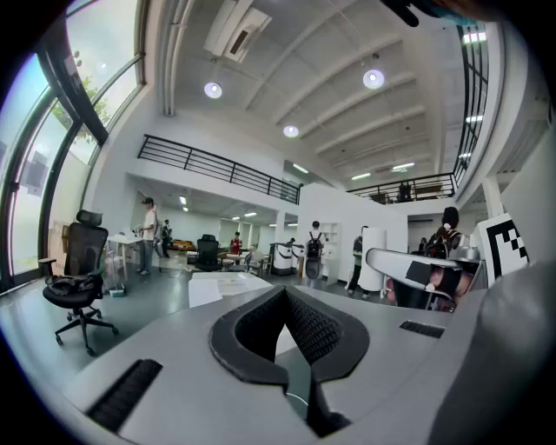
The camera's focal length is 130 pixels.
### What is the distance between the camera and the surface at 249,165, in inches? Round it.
It's 179 inches away.

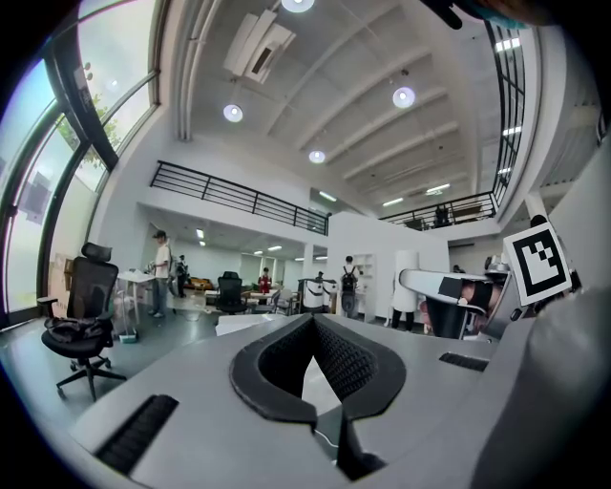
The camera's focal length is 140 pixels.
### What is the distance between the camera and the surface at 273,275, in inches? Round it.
It's 327 inches away.

